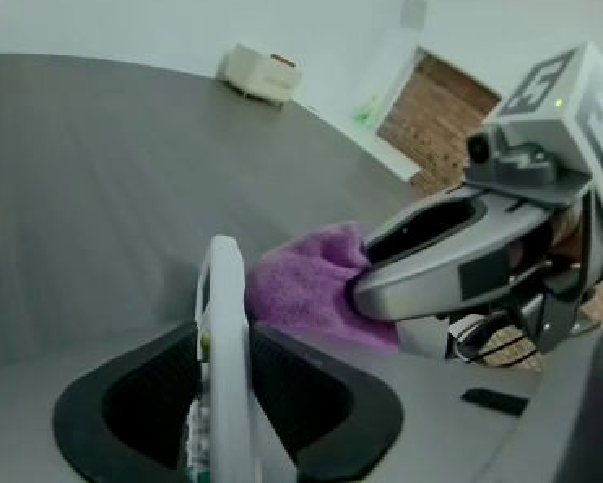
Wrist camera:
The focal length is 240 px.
The remote control located at (225, 365) sits 10 cm from the camera.
The surface at (268, 317) lies at roughly 13 cm from the camera.
From the look of it, the surface at (173, 2) is 36 cm from the camera.
The camera is separated from the surface at (246, 17) by 54 cm.
Of the surface at (109, 44) and the surface at (421, 174), nearest the camera position is the surface at (109, 44).
Taking the surface at (319, 244) as the reference, the surface at (400, 155) is farther away by 138 cm.
Taking depth into account, the remote control located at (225, 365) and the surface at (400, 155) are 166 cm apart.
